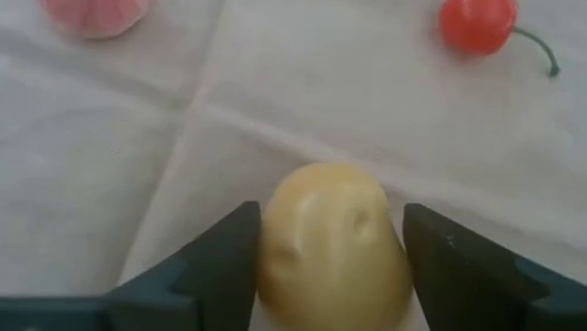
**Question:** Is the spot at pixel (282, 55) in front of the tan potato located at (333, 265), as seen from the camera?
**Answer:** nope

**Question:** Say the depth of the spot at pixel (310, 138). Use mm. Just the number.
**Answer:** 131

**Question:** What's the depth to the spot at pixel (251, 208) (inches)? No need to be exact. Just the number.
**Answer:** 4

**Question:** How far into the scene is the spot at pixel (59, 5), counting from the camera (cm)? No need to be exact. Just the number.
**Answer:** 11

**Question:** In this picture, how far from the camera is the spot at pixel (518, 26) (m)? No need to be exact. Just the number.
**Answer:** 0.15

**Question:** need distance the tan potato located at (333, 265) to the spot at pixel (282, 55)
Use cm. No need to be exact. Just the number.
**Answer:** 8

